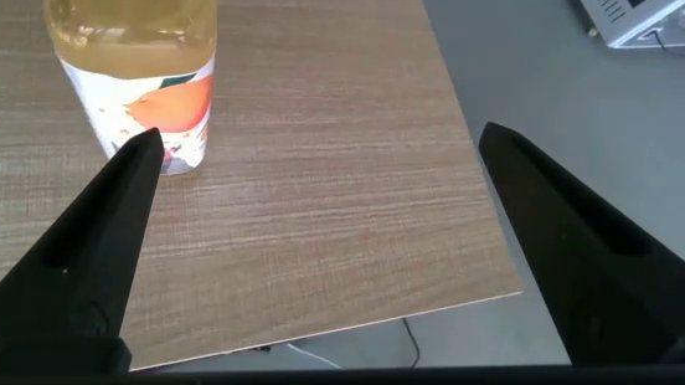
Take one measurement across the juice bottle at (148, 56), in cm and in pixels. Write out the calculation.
True size ≈ 5.8 cm
Endpoints: (57, 56), (214, 56)
Apparent size = 214 - 57 = 157 px
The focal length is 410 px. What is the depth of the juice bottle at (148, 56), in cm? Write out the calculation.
Depth = focal length × true size / apparent size = 410 × 5.8 / 157 = 15.1 cm
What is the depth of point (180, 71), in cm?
15.6
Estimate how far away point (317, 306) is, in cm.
26.9
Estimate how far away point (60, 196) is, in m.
0.250
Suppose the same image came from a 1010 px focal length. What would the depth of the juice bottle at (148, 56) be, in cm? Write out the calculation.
Depth = focal length × true size / apparent size = 1010 × 5.8 / 157 = 37.3 cm
